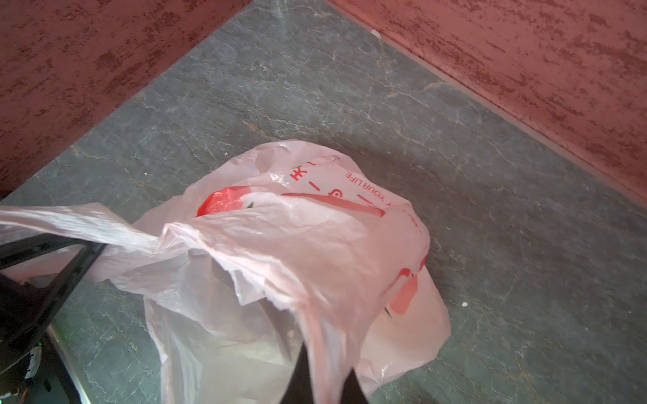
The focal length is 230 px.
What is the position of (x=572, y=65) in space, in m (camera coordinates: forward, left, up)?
(0.303, -0.337, 0.163)

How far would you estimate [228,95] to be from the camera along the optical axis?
0.44 metres

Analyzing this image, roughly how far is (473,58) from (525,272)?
1.067 ft

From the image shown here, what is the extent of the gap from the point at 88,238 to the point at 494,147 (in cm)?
49.8

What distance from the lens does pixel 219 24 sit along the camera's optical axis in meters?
0.55

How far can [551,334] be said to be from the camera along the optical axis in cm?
29.3

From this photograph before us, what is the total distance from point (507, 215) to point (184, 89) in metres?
0.60

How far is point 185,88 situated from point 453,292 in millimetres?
568

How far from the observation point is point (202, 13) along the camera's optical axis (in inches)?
19.88

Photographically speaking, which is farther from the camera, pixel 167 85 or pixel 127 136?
pixel 167 85

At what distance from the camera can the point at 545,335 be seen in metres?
0.29

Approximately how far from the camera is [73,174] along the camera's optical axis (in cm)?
40.4

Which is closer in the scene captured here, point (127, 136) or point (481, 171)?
point (481, 171)

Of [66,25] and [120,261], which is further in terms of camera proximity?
[66,25]

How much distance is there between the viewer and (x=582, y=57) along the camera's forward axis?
29.0 cm

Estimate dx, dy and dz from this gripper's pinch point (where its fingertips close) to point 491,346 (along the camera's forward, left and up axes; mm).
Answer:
(199, -223, -131)

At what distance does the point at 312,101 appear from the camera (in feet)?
1.38

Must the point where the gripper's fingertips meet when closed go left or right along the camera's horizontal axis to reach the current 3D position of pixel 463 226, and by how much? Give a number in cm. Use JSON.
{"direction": "right", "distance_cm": 21.6}

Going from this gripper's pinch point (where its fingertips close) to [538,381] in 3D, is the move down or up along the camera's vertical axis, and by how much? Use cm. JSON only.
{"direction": "down", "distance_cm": 16.4}

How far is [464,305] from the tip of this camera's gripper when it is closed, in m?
0.30

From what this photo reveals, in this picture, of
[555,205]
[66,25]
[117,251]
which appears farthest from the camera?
[66,25]

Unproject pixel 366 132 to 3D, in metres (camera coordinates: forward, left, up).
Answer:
(0.395, -0.082, 0.103)

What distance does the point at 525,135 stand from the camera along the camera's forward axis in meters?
0.38

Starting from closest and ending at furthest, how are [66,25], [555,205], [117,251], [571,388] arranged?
[117,251], [571,388], [555,205], [66,25]

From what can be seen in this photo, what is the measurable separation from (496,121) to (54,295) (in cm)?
55.8

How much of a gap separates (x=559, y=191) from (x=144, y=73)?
31.28 inches

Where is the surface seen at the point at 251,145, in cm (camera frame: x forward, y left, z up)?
(40.2, 12.0, 8.4)
